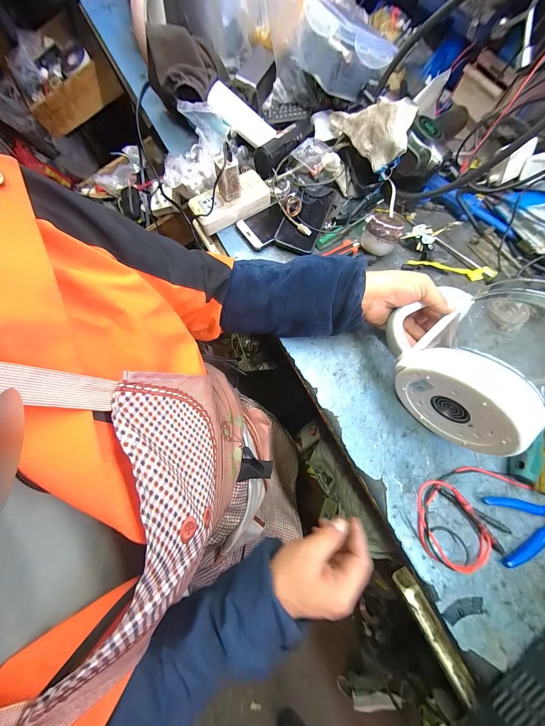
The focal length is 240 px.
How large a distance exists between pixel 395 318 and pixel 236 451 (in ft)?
1.02

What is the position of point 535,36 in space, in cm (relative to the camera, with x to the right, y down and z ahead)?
(40.3, -50.1, 36.5)

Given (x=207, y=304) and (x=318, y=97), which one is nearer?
(x=207, y=304)

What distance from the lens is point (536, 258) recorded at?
0.44 m

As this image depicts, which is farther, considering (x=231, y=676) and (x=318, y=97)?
(x=318, y=97)

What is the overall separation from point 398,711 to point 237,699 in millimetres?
580

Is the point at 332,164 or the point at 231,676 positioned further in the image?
the point at 332,164

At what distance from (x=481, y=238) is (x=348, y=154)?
0.32 m

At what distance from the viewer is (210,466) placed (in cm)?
23.0

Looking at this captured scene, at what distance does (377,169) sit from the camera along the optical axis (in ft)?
1.50

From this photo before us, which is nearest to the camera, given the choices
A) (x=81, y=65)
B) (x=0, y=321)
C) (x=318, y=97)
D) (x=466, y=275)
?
(x=0, y=321)

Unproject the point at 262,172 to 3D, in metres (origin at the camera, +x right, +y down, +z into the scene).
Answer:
(-0.020, -0.390, 0.489)

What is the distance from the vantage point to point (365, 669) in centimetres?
87.0

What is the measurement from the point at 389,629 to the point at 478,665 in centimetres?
86.4

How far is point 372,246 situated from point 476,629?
56.8 cm

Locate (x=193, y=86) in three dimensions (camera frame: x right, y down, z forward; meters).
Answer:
(-0.152, -0.531, 0.458)

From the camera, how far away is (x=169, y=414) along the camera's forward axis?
8.21 inches

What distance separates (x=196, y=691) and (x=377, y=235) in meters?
0.65

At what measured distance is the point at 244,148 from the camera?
0.52 meters

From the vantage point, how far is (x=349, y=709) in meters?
0.89

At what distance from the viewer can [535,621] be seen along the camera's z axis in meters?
0.30

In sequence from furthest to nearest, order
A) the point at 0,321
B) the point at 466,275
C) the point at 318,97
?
the point at 318,97
the point at 466,275
the point at 0,321

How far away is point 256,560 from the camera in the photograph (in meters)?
0.30
